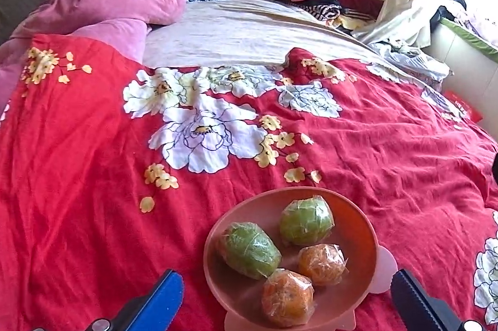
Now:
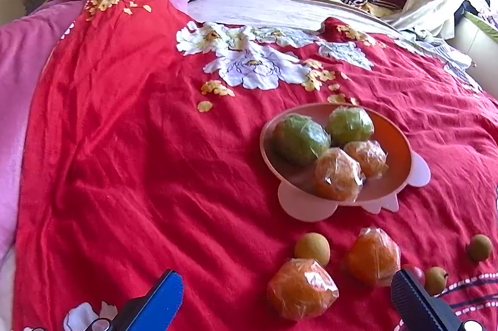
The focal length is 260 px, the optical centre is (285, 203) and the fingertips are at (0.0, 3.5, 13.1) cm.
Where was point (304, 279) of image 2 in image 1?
out of view
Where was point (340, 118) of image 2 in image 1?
[294, 219]
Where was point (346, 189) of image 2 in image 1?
[295, 320]
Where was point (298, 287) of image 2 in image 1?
out of view
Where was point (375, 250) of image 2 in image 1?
out of view
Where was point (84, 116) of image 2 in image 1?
[31, 220]
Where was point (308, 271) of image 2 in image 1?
out of view
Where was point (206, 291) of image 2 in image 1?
out of view
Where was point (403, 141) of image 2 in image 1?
[368, 230]
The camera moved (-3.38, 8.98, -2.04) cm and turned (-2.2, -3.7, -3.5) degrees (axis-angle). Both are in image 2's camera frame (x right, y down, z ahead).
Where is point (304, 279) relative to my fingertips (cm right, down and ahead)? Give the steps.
In image 1: out of view, so can't triangulate
Depth by eye ≈ 14.3 cm
Right of the camera = (x − centre x) × depth / focal length = (304 − 285) × 14.3 / 260 = 1.0 cm
Down from the camera = (y − centre y) × depth / focal length = (279 − 203) × 14.3 / 260 = 4.2 cm
Offset = (right, down, depth) − fingertips = (1.0, 4.2, 14.3) − (0.0, 3.5, 13.1) = (1.0, 0.7, 1.2) cm
Between the fingers? maybe
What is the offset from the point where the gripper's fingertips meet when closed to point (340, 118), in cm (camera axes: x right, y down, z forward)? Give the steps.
In image 1: (294, 219)
Lens distortion: small
With the camera's turn undone = (294, 219) rotated by (2.2, 3.7, 3.5) degrees = (310, 210)
Disparity in y = 210 − 118 = 92 px
Pixels from centre = 210 − 203 = 7 px
Depth = (focal length × move down − pixels from centre × move ahead) / disparity = (260 × 8.98 − 7 × (-2.04)) / 92 = (2334.8 − (-14.28)) / 92 = 2349.08 / 92 = 25.5 cm
Right of the camera ≈ 5.7 cm
Down from the camera ≈ -8.7 cm
Offset = (right, down, depth) − fingertips = (5.7, -8.7, 25.5) − (0.0, 3.5, 13.1) = (5.7, -12.2, 12.4) cm
Between the fingers? no
